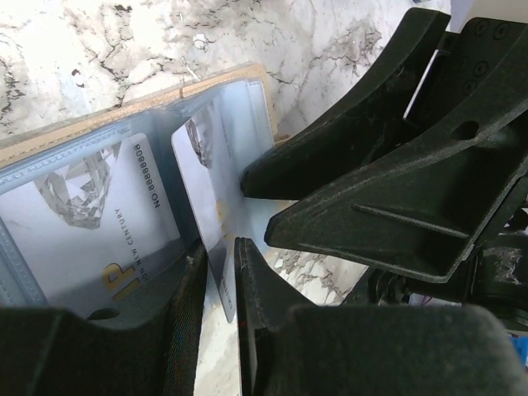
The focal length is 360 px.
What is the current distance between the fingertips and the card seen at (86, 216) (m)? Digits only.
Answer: 0.056
